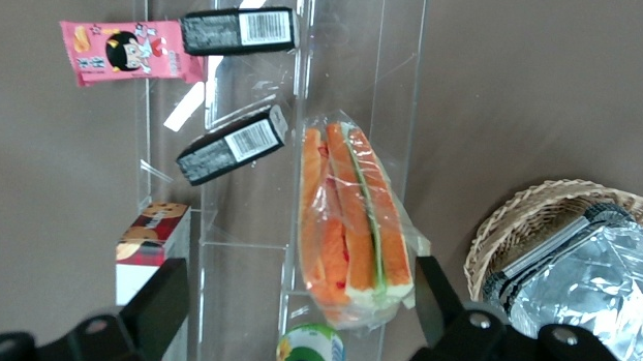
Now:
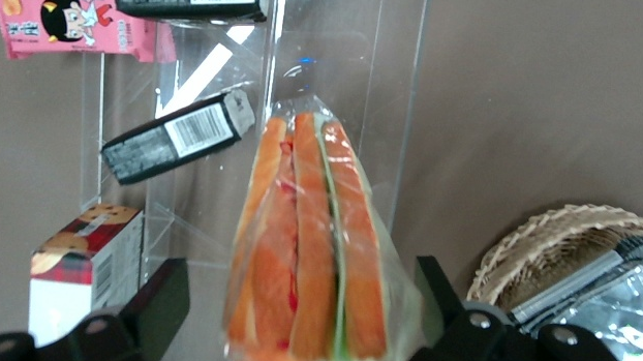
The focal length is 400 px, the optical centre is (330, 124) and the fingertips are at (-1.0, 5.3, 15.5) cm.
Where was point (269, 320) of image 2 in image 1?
[332, 267]
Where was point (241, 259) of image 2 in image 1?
[308, 231]
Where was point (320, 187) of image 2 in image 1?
[354, 179]
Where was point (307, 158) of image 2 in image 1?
[340, 159]
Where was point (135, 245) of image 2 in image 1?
[187, 234]
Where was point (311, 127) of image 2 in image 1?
[340, 135]
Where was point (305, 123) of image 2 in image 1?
[335, 132]
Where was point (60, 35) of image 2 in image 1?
[122, 66]
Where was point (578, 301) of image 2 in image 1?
[555, 258]
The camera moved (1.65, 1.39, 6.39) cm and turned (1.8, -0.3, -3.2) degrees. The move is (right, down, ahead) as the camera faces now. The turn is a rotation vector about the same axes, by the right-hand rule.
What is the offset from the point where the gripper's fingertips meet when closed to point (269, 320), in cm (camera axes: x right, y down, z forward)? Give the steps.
In image 1: (332, 267)
Lens distortion: small
Without the rotation = (332, 267) rotated by (-1.8, 0.3, 3.2) degrees = (326, 281)
Disparity in x = 326 - 269 = 57 px
Pixels from centre = 326 - 330 = -4 px
Depth = (focal length * move right - pixels from centre * move ahead) / disparity = (400 * 1.65 - (-4) * 6.39) / 57 = (660 - (-25.56)) / 57 = 685.56 / 57 = 12.0 cm
Right of the camera = (x - centre x) * depth / focal length = (269 - 330) * 12.0 / 400 = -1.8 cm
Down from the camera = (y - centre y) * depth / focal length = (320 - 124) * 12.0 / 400 = 5.9 cm
From the fingertips = (right, down, depth) - fingertips = (-1.8, 5.9, 12.0) - (-1.0, 5.3, 15.5) = (-0.8, 0.6, -3.5) cm
If I closed now, would that point be between the fingertips? maybe
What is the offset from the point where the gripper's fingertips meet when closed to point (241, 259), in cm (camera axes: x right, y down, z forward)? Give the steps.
In image 1: (308, 231)
Lens distortion: small
Without the rotation = (308, 231) rotated by (-1.8, 0.3, 3.2) degrees = (304, 243)
Disparity in x = 304 - 241 = 63 px
Pixels from centre = 304 - 330 = -26 px
Depth = (focal length * move right - pixels from centre * move ahead) / disparity = (400 * 1.65 - (-26) * 6.39) / 63 = (660 - (-166.14)) / 63 = 826.14 / 63 = 13.1 cm
Right of the camera = (x - centre x) * depth / focal length = (241 - 330) * 13.1 / 400 = -2.9 cm
Down from the camera = (y - centre y) * depth / focal length = (259 - 124) * 13.1 / 400 = 4.4 cm
From the fingertips = (right, down, depth) - fingertips = (-2.9, 4.4, 13.1) - (-1.0, 5.3, 15.5) = (-1.9, -0.9, -2.4) cm
If I closed now, would that point be between the fingertips? maybe
